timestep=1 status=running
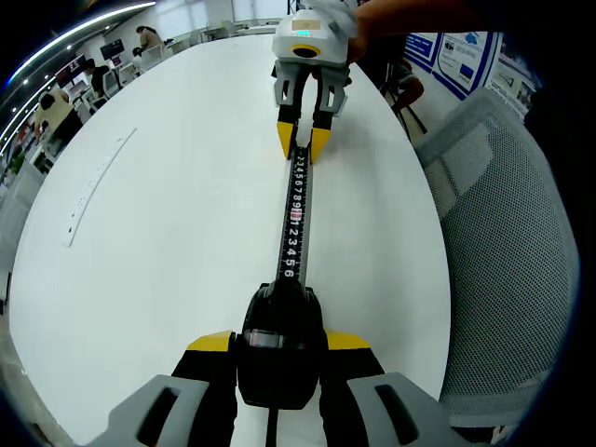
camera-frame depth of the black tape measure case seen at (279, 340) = 3.3 inches
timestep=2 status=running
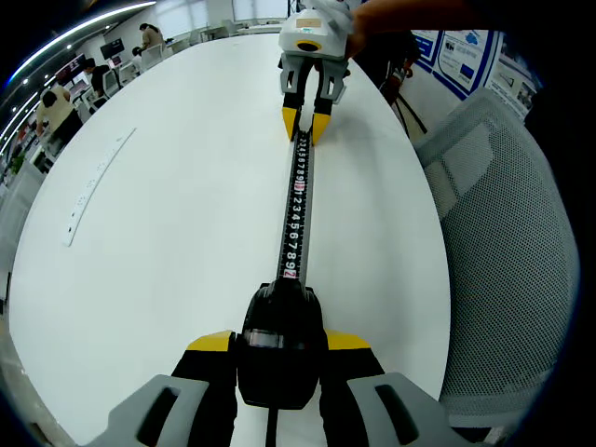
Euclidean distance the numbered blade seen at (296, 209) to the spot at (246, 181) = 3.0 inches
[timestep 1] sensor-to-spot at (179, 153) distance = 10.2 inches
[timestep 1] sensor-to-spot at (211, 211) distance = 8.4 inches
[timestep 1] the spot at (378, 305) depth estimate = 6.8 inches
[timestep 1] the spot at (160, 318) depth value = 6.4 inches
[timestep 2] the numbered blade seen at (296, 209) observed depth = 8.1 inches
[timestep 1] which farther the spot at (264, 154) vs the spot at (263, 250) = the spot at (264, 154)
